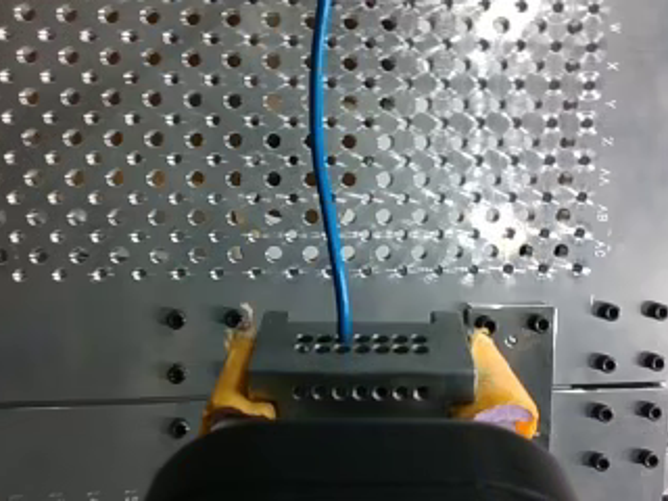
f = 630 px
the spot at pixel (155, 458) range from camera: 34.7 centimetres.
the spot at pixel (172, 188) observed depth: 33.1 centimetres.
the spot at pixel (145, 303) distance to camera: 33.7 centimetres.
the spot at pixel (533, 249) z distance from camera: 34.9 centimetres.
camera-to-spot at pixel (247, 159) distance: 33.3 centimetres.
the spot at pixel (209, 362) depth estimate: 34.3 centimetres.
